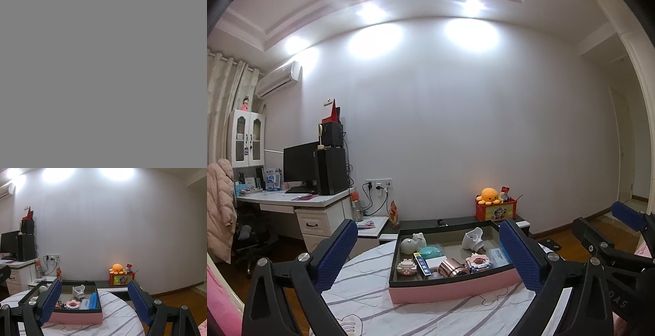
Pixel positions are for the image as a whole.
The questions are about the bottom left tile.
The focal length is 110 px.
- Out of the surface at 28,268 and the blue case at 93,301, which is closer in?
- It looks like the blue case at 93,301 is nearer.
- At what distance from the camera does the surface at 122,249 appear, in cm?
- Somewhere near 155.1 cm.
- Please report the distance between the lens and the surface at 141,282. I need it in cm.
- It's about 161.6 cm away.
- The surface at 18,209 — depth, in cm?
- It's about 133.4 cm away.
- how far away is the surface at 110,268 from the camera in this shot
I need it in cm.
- Roughly 149.8 cm.
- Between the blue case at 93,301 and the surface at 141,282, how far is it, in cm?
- About 148.2 cm.
